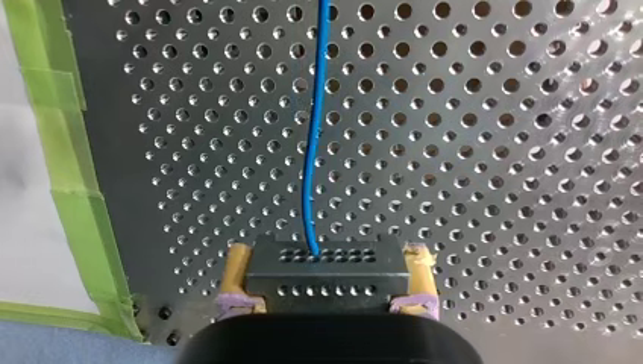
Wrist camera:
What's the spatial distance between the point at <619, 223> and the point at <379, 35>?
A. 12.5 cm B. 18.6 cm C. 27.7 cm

B

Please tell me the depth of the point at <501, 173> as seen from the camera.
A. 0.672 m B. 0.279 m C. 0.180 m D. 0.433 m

B

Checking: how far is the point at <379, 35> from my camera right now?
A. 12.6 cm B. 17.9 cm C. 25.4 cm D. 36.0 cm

C

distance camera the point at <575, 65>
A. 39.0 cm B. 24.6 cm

B

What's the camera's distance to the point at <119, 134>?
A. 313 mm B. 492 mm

A

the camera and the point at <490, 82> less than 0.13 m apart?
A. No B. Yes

A

